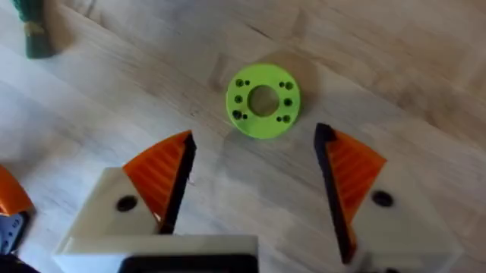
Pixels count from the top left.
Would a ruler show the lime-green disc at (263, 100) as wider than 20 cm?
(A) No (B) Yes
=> (A)
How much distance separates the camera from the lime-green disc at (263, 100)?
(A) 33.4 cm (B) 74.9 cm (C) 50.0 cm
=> (A)
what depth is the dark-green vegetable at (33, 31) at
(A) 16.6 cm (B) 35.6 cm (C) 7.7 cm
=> (B)
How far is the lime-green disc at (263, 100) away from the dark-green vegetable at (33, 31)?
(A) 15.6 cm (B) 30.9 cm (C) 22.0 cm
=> (B)
